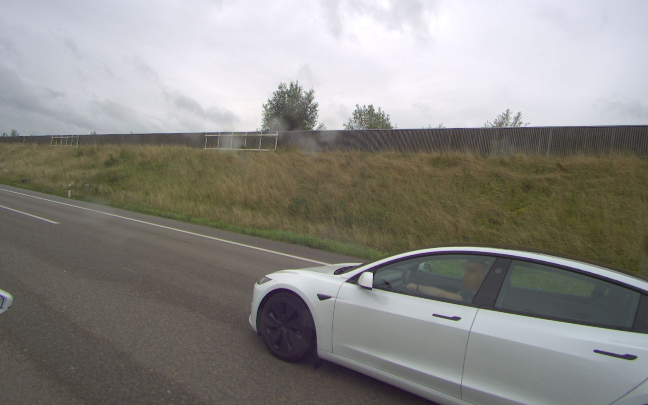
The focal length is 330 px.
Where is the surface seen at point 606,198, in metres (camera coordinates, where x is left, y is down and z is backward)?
(-13.31, -0.61, -15.78)

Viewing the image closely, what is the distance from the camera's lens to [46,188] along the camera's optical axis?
3162 centimetres

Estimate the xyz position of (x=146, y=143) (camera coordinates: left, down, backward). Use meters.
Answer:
(23.57, -8.70, -43.99)

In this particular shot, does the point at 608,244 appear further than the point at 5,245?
Yes

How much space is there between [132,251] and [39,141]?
7579 cm

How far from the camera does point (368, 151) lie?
27132mm

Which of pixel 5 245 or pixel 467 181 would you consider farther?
pixel 467 181

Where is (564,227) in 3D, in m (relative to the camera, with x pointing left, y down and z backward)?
(-10.67, 0.68, -14.84)

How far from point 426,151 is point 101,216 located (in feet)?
67.5

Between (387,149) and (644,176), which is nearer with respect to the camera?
(644,176)

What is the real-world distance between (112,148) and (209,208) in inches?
1217

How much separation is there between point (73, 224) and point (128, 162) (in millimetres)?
32329

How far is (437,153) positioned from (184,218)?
58.0 ft

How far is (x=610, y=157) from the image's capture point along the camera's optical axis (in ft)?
58.8

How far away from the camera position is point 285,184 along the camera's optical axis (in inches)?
956

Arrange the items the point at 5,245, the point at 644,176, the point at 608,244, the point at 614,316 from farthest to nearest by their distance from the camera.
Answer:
the point at 644,176 > the point at 608,244 > the point at 5,245 > the point at 614,316

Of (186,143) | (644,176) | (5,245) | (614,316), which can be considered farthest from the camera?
(186,143)

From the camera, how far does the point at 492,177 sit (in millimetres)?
19135

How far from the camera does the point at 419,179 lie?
20.6 metres

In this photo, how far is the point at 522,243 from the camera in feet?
47.7

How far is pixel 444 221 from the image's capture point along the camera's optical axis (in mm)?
16710

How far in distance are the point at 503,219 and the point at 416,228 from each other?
4.04m

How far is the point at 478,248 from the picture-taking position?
14.7 metres
